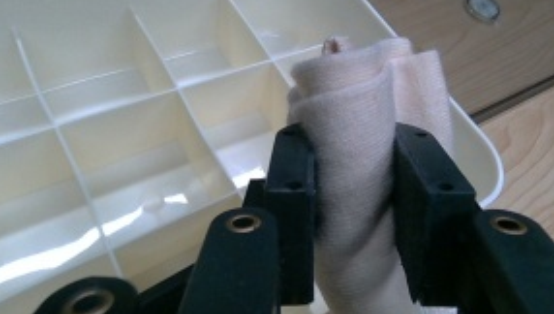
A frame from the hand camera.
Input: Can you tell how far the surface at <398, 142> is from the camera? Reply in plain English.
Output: Estimated at 9.0cm.
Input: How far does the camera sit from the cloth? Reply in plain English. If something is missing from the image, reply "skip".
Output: 9.0cm.
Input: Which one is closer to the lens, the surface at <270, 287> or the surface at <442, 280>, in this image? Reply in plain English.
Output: The surface at <270, 287> is in front.
